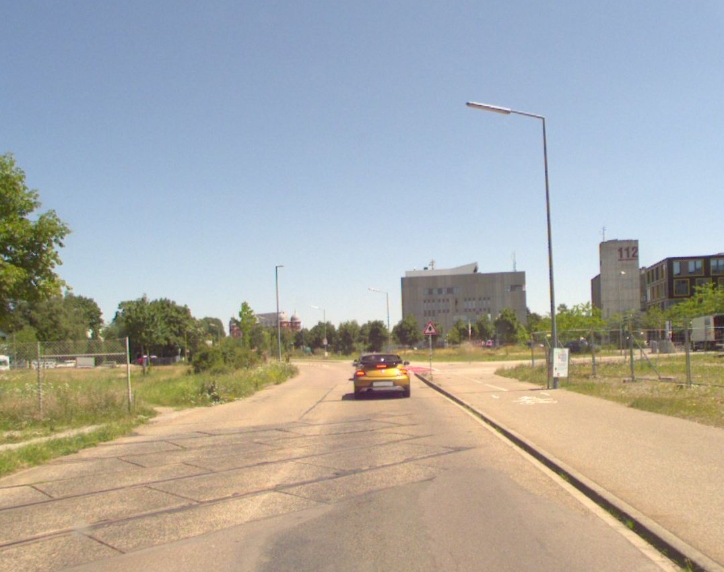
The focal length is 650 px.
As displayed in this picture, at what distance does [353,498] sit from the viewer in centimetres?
665

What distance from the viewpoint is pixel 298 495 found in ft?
22.6

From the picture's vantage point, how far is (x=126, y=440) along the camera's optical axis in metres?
12.0

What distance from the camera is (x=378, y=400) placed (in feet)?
65.7

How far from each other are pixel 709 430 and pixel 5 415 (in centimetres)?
1510

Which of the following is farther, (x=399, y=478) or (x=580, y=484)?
(x=399, y=478)

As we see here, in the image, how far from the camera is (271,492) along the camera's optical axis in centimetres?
722

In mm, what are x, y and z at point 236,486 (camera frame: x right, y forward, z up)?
(-1480, 7507, -2330)

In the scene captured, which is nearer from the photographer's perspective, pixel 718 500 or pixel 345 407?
pixel 718 500

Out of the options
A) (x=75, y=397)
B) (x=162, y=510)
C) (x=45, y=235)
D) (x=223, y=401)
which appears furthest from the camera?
(x=223, y=401)

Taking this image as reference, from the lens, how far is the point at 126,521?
241 inches

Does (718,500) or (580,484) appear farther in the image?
(580,484)

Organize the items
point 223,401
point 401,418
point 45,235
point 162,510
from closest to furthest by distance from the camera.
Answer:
point 162,510 → point 401,418 → point 45,235 → point 223,401

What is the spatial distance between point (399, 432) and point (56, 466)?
582 centimetres

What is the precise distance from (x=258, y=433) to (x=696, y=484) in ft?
27.1

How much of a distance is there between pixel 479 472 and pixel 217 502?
3.16m

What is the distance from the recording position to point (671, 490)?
6081mm

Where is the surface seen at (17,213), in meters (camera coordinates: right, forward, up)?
(-8.71, 17.05, 1.73)

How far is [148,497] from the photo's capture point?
7.08 metres

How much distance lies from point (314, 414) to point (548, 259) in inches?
351

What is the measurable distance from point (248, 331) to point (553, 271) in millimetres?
34206

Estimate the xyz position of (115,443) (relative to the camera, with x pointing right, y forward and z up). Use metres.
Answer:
(-4.40, 11.56, -2.81)

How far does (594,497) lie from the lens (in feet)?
20.5
